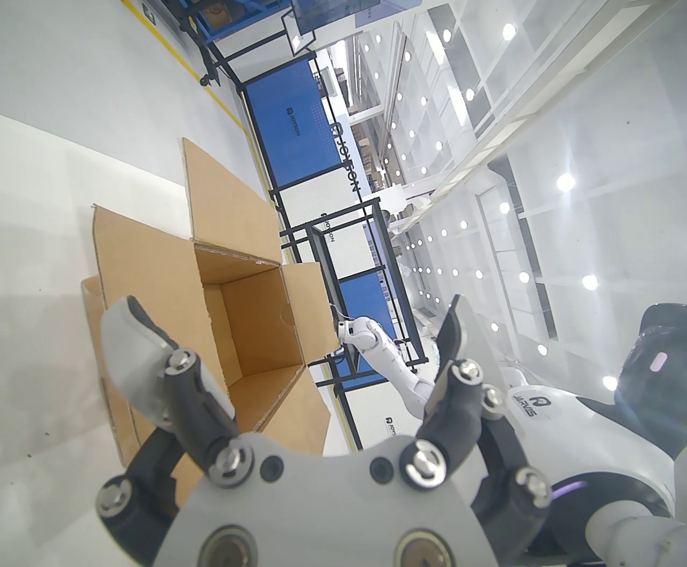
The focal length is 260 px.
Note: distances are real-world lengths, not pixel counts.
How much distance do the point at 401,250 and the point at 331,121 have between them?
4.029 meters

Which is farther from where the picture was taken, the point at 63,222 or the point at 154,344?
the point at 63,222

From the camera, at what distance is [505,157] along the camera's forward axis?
4.307 metres

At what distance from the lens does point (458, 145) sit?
4.513 m

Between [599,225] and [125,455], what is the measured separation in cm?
507.6

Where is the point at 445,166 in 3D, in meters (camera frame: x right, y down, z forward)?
(2.340, -2.427, 5.033)

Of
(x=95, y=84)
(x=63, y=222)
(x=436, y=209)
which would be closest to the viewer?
(x=63, y=222)

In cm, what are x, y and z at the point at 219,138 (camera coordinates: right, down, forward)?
(-98.8, -135.0, 227.5)

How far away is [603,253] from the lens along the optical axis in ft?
10.885

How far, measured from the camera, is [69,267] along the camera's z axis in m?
0.284

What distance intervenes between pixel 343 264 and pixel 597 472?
3.120m

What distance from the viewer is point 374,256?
3.334 m

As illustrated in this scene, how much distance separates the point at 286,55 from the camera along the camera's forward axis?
2991mm

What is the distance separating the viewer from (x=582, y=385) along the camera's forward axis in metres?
3.806

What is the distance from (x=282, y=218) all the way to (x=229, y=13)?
2090 millimetres

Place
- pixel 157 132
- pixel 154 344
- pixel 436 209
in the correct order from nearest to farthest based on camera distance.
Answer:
pixel 154 344 < pixel 157 132 < pixel 436 209

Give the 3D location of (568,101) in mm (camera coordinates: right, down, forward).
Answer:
(3272, -2547, 3178)

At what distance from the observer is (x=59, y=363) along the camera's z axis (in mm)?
248

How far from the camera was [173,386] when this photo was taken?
74 mm

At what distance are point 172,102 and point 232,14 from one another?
1.524 m

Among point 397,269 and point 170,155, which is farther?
point 170,155

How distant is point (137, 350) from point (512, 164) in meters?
5.651

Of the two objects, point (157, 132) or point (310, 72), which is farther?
point (310, 72)
